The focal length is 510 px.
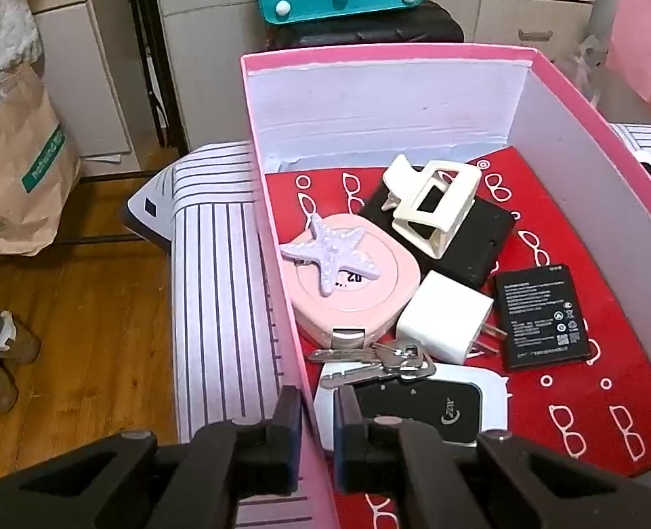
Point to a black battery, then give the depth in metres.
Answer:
(542, 318), 0.267 metres

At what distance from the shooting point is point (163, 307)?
3.528ft

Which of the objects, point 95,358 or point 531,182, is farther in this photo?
point 95,358

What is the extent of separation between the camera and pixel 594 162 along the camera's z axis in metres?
0.274

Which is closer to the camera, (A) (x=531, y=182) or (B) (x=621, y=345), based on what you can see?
(B) (x=621, y=345)

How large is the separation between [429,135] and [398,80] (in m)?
0.053

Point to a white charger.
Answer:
(448, 318)

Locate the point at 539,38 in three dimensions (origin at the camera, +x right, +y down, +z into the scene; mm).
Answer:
(549, -580, 1123)

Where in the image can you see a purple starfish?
(328, 252)

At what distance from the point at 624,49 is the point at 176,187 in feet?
3.308

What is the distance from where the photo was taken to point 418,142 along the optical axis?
353 millimetres

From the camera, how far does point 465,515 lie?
65 millimetres

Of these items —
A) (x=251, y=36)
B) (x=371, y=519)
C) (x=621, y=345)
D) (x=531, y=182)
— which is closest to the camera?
(x=371, y=519)

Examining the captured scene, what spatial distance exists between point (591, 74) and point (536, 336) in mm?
1125

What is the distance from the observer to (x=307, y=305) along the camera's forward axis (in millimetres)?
262

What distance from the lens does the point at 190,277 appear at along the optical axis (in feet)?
1.040

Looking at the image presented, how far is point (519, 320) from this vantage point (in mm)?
270

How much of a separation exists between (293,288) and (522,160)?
206 millimetres

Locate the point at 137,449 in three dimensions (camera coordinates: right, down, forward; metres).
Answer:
(-0.032, 0.031, 0.078)

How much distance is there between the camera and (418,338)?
0.857 feet

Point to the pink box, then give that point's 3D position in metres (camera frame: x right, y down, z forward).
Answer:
(647, 214), at (0.175, -0.028, 0.234)
